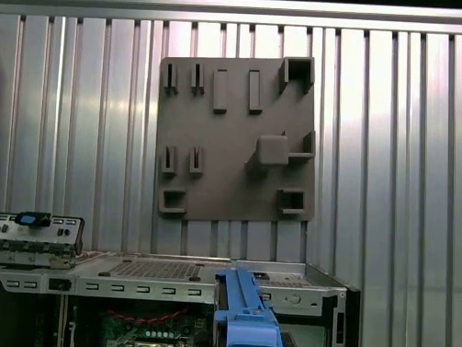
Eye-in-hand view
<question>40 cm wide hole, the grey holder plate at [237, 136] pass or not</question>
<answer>yes</answer>
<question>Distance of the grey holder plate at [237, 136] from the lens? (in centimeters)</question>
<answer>47.9 cm</answer>
